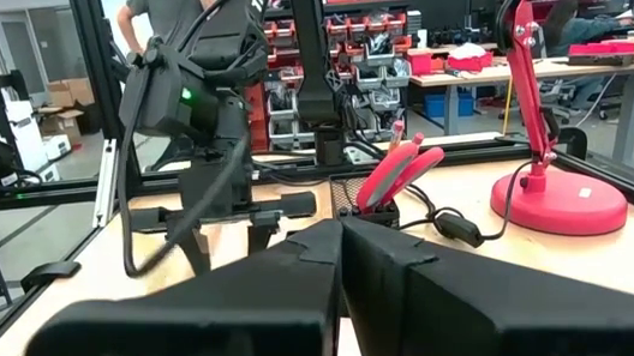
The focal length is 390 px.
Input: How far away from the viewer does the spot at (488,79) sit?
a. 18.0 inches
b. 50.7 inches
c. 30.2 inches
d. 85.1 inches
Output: d
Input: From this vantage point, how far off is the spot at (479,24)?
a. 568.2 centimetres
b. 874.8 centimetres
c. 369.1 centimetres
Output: c
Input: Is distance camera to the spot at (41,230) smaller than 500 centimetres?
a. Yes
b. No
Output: a
